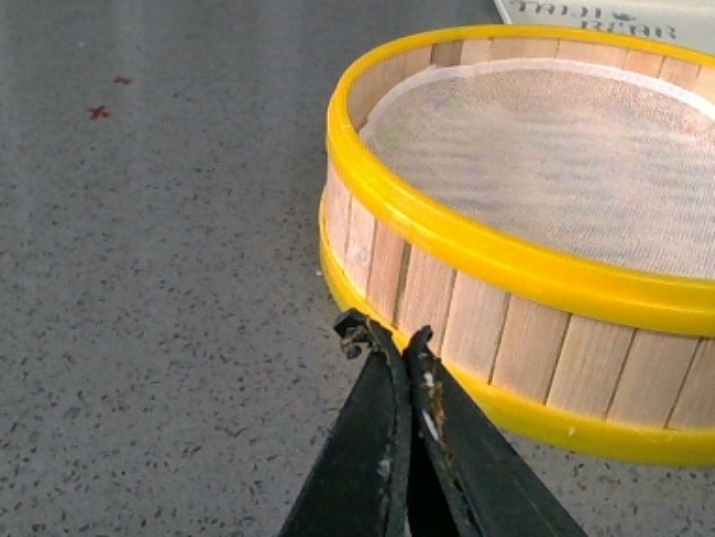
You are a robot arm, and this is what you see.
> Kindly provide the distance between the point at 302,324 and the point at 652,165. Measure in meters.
About 0.180 m, straight-line.
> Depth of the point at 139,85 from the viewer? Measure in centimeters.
The camera is 44.4 cm from the point at 139,85.
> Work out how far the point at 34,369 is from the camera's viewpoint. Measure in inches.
It's roughly 9.7 in from the lens.
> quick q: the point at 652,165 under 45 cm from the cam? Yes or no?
yes
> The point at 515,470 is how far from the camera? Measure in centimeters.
That's 7.7 cm.
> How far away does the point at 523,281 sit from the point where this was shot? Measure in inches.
8.4 in from the camera.
